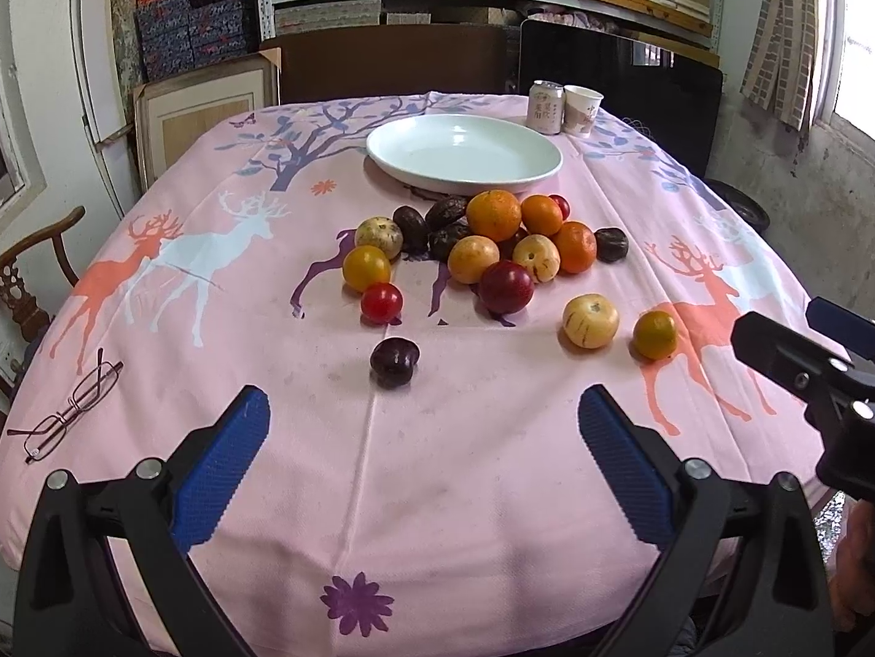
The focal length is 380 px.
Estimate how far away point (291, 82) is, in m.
1.180
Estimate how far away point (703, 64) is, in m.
1.042
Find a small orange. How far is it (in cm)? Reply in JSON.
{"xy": [654, 334], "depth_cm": 23.7}
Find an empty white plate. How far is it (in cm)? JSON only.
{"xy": [464, 154], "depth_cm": 50.7}
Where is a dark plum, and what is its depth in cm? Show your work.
Location: (393, 362)
Edge pixels: (370, 355), (414, 371)
Size in pixels = √((414 − 370)² + (371 − 355)²) = 47 px
Physical size ≈ 2.9 cm
Distance = focal length × physical size / size in pixels = 380 × 2.9 / 47 = 23.4 cm
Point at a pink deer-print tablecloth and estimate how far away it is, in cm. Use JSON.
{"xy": [282, 432], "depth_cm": 20.7}
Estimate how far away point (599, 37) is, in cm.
104.2
